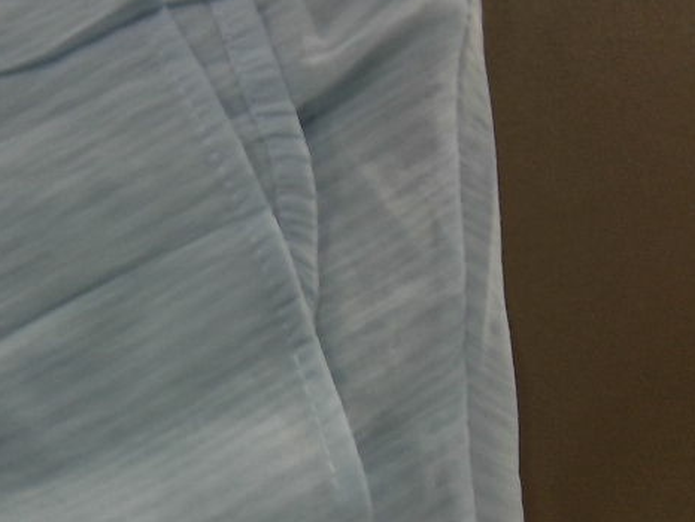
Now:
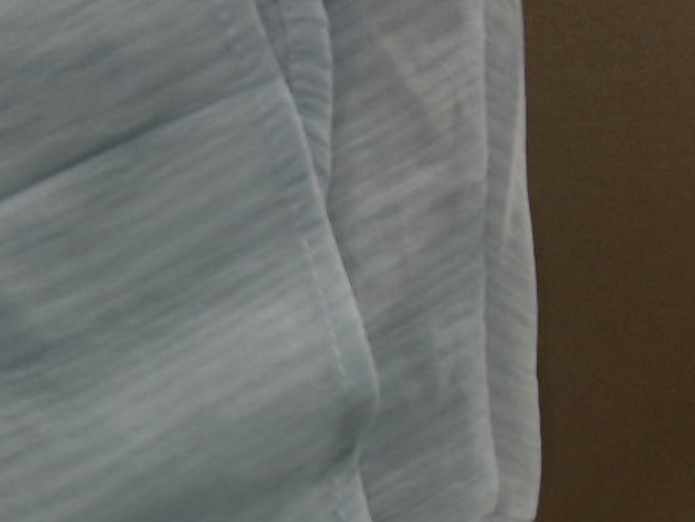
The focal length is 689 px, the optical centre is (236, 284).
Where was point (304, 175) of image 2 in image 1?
[293, 297]
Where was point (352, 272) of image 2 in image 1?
[341, 384]
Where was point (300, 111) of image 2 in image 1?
[287, 238]
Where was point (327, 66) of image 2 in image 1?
[311, 197]
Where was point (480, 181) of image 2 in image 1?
[460, 294]
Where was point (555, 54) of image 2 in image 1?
[526, 170]
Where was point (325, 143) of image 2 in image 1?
[312, 266]
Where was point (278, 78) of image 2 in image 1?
[265, 210]
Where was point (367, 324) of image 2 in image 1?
[357, 432]
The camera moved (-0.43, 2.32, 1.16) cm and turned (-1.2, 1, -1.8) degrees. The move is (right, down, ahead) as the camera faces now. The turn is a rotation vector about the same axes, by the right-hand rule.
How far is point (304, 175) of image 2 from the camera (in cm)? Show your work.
Same point in image 1: (293, 297)
Lens distortion: small
With the camera's turn undone = (293, 297) rotated by (1.2, -1, 1.8) degrees = (281, 284)
Shift in y = 284 - 175 = 109 px
Pixels from centre = 284 - 284 = 0 px
Depth = (focal length × move down - pixels from centre × move ahead) / shift = (689 × 2.32 - 0 × 1.16) / 109 = (1598.48 - 0) / 109 = 1598.48 / 109 = 14.7 cm
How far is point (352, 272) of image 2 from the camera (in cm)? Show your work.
Same point in image 1: (341, 384)
Lens distortion: small
With the camera's turn undone = (341, 384) rotated by (1.2, -1, 1.8) degrees = (326, 372)
Shift in y = 372 - 272 = 100 px
Pixels from centre = 372 - 284 = 88 px
Depth = (focal length × move down - pixels from centre × move ahead) / shift = (689 × 2.32 - 88 × 1.16) / 100 = (1598.48 - 102.08) / 100 = 1496.4 / 100 = 15.0 cm
